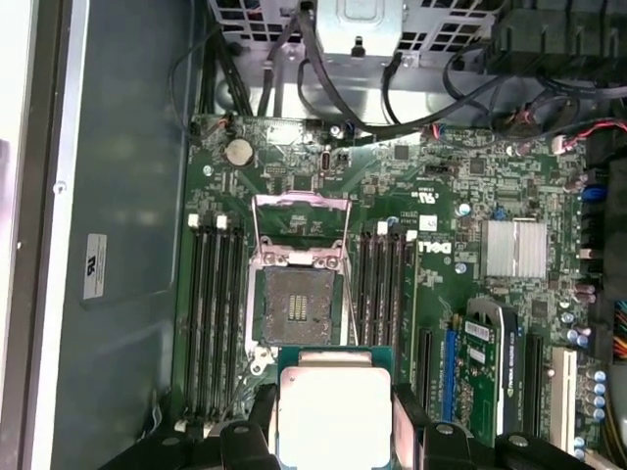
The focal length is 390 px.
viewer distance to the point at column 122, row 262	20.9 cm
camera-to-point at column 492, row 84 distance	27.7 cm
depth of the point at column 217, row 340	28.7 cm
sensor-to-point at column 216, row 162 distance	29.6 cm
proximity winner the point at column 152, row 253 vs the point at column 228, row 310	the point at column 152, row 253
